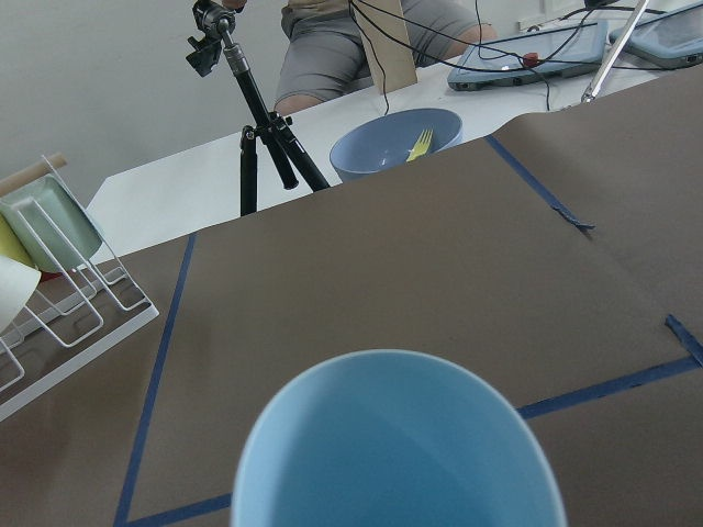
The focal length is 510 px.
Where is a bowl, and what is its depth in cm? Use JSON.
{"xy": [379, 145], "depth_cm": 80.3}
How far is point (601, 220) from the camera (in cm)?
45.1
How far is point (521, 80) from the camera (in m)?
0.978
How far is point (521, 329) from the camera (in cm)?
38.0
